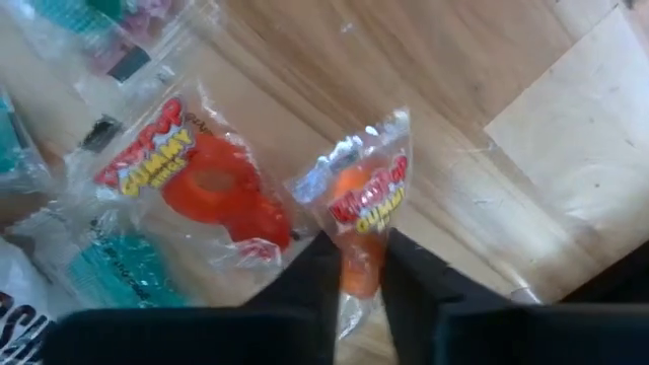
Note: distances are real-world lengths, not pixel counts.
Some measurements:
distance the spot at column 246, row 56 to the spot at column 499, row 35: 6.5 cm
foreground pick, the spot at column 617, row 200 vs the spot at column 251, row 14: the spot at column 251, row 14
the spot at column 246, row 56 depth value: 8.1 cm
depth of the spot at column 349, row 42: 8.2 cm
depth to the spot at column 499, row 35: 8.5 cm
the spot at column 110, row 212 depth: 9.4 cm
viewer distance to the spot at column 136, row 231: 9.8 cm
